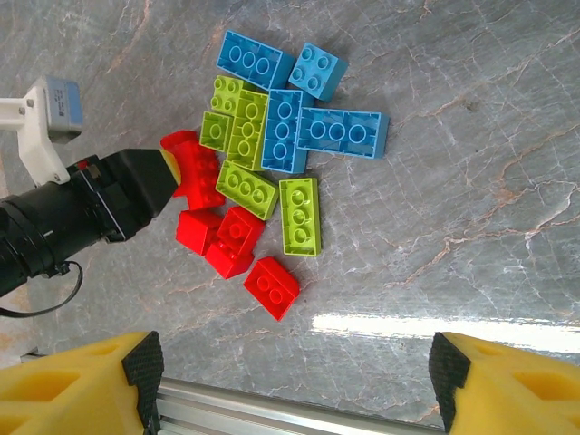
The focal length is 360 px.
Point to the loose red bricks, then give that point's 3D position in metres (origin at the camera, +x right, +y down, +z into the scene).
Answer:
[235, 240], at (-0.054, 0.024, 0.328)

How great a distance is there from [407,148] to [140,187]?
0.683ft

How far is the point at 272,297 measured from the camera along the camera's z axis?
1.009 feet

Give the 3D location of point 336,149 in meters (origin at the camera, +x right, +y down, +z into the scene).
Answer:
(0.032, -0.049, 0.267)

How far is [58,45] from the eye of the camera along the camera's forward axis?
485 mm

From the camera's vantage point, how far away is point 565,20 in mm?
201

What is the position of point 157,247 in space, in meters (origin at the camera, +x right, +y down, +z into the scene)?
(-0.162, 0.040, 0.419)

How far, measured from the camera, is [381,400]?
288mm

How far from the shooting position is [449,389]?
3.27 inches

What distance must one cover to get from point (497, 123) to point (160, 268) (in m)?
0.370

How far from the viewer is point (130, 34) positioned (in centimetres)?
40.3

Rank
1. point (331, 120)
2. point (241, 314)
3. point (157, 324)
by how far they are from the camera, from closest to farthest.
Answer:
point (331, 120) < point (241, 314) < point (157, 324)

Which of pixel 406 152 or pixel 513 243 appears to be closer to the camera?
pixel 513 243

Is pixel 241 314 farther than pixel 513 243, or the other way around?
pixel 241 314

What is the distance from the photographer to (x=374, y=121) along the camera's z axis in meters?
0.250

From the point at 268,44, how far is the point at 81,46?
12.04 inches

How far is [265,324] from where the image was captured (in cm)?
34.4

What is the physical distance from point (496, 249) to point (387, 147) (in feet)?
0.334
